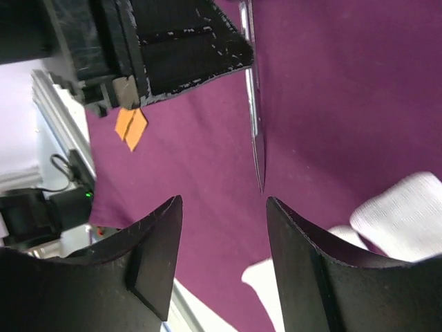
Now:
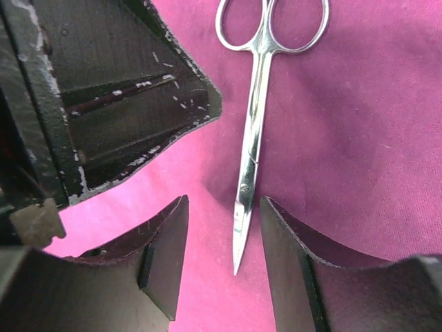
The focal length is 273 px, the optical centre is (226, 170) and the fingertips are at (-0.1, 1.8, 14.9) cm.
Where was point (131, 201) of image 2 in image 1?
[182, 142]
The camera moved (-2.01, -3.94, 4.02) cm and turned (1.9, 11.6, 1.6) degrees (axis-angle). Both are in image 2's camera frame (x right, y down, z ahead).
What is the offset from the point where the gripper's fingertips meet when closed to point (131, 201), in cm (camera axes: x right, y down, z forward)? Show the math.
In image 1: (182, 142)
Lens distortion: small
Without the rotation = (182, 142) rotated by (-1.9, -11.6, -1.6) degrees = (122, 152)
Shift in y = 152 − 201 = -49 px
Pixels from centre = 152 − 170 = -18 px
Depth = (focal length × move down − pixels from centre × move ahead) ÷ shift = (273 × (-3.94) − (-18) × 4.02) ÷ (-49) = (-1075.62 − (-72.36)) ÷ (-49) = -1003.26 ÷ (-49) = 20.5 cm
Right of the camera = (x − centre x) × depth ÷ focal length = (131 − 226) × 20.5 ÷ 273 = -7.1 cm
Down from the camera = (y − centre y) × depth ÷ focal length = (201 − 170) × 20.5 ÷ 273 = 2.3 cm
From the fingertips = (right, down, depth) − fingertips = (-7.1, 2.3, 20.5) − (-0.1, 1.8, 14.9) = (-7.0, 0.5, 5.6) cm
Would the fingertips close on that exact spot? no
